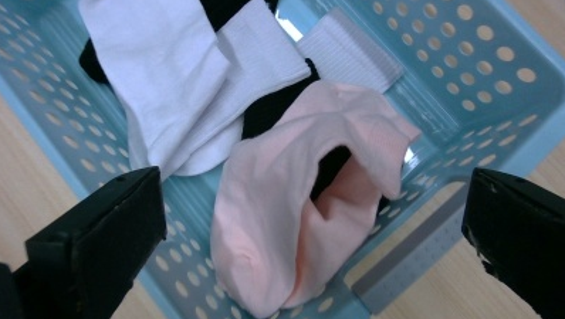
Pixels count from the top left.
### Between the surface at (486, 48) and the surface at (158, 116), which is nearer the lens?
surface at (486, 48)

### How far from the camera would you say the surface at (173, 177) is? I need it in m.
0.213

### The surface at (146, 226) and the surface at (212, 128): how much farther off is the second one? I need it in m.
0.122

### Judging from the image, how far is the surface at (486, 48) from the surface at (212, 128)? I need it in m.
0.164

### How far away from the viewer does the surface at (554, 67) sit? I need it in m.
0.141

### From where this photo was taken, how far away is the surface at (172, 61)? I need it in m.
0.203

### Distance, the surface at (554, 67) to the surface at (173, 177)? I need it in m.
0.221

